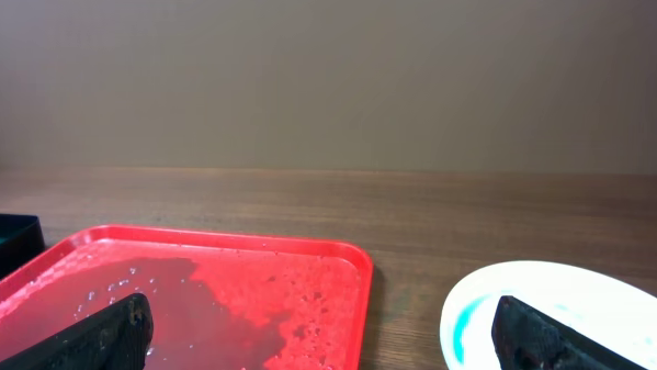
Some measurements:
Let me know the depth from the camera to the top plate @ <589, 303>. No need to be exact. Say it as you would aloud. three hundred eleven millimetres
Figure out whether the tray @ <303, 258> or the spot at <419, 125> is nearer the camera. the tray @ <303, 258>
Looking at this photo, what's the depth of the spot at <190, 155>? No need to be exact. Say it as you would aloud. six hundred ninety-eight millimetres
